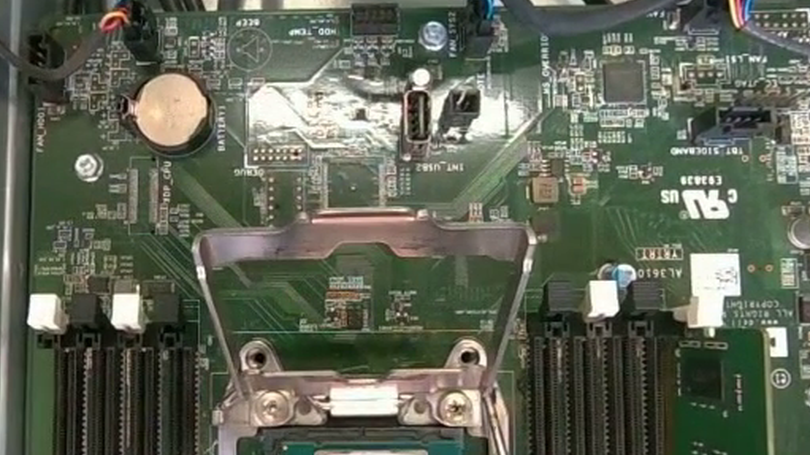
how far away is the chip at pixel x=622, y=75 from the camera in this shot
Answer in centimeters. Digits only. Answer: 17.0
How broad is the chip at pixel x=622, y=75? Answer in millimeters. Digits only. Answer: 11
